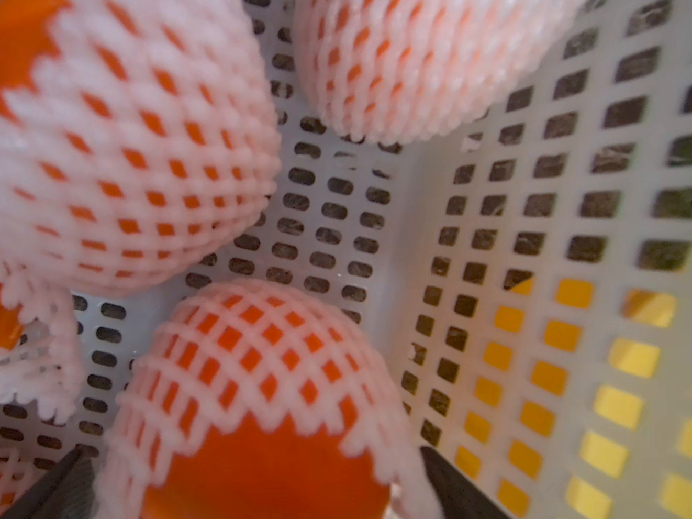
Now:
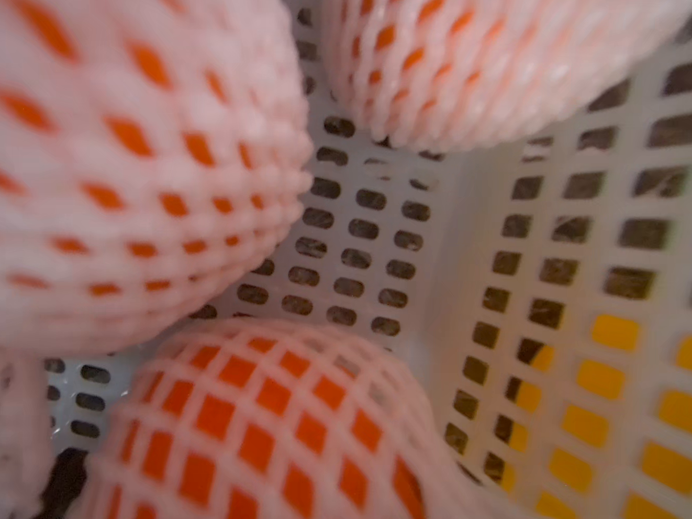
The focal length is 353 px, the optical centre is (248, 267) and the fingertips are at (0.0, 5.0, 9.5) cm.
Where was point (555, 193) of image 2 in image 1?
[483, 177]
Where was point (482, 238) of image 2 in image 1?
[431, 217]
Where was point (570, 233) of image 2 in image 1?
[492, 208]
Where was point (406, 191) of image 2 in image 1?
[370, 179]
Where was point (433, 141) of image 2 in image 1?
[381, 136]
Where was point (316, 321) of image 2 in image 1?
[296, 287]
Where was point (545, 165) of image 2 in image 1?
[477, 153]
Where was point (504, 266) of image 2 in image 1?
[447, 239]
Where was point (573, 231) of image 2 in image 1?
[494, 206]
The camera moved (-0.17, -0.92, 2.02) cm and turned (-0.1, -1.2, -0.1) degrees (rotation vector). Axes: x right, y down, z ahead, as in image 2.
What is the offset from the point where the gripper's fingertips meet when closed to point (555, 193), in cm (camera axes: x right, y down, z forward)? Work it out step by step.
Same point in image 1: (483, 177)
Lens distortion: small
Corrected for the turn = (483, 177) rotated by (0.1, 1.2, 0.1) degrees = (494, 175)
Disparity in x = 494 - 555 = -61 px
Pixels from centre = 494 - 248 = 246 px
Depth = (focal length * move right - pixels from centre * move ahead) / disparity = (353 * (-0.17) - 246 * 2.02) / (-61) = (-60.01 - 496.92) / (-61) = -556.93 / (-61) = 9.1 cm
Right of the camera = (x - centre x) * depth / focal length = (555 - 248) * 9.1 / 353 = 7.9 cm
Down from the camera = (y - centre y) * depth / focal length = (193 - 267) * 9.1 / 353 = -1.9 cm
Offset = (right, down, depth) - fingertips = (7.9, -1.9, 9.1) - (0.0, 5.0, 9.5) = (7.9, -6.9, -0.4) cm
If I closed now, would that point be between the fingertips? no
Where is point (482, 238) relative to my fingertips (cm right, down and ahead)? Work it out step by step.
Same point in image 1: (431, 217)
Lens distortion: small
Corrected for the turn = (431, 217) rotated by (0.1, 1.2, 0.1) degrees = (441, 216)
Disparity in x = 441 - 482 = -41 px
Pixels from centre = 441 - 248 = 193 px
Depth = (focal length * move right - pixels from centre * move ahead) / disparity = (353 * (-0.17) - 193 * 2.02) / (-41) = (-60.01 - 389.86) / (-41) = -449.87 / (-41) = 11.0 cm
Right of the camera = (x - centre x) * depth / focal length = (482 - 248) * 11.0 / 353 = 7.3 cm
Down from the camera = (y - centre y) * depth / focal length = (238 - 267) * 11.0 / 353 = -0.9 cm
Offset = (right, down, depth) - fingertips = (7.3, -0.9, 11.0) - (0.0, 5.0, 9.5) = (7.3, -5.9, 1.5) cm
If I closed now, would that point be between the fingertips? no
